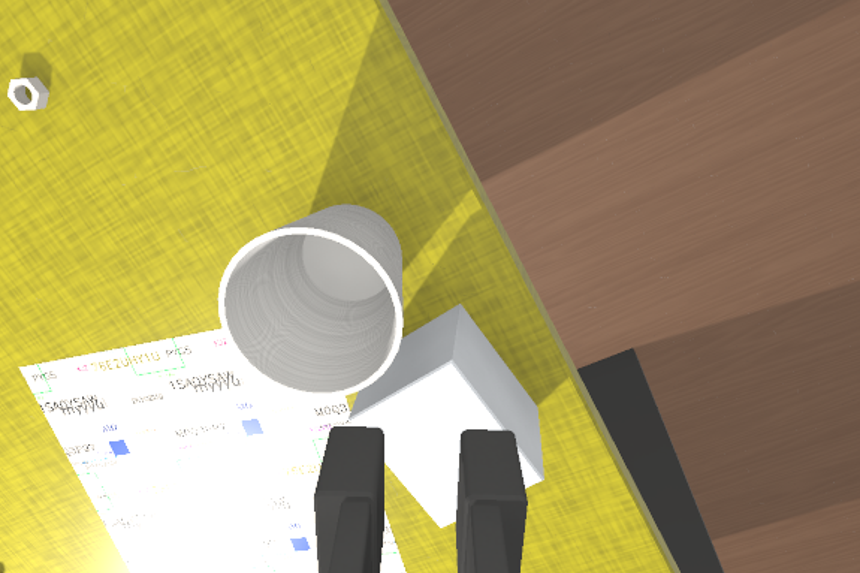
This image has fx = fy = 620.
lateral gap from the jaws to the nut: left 21.9 cm
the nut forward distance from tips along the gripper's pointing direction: 25.6 cm
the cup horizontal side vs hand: left
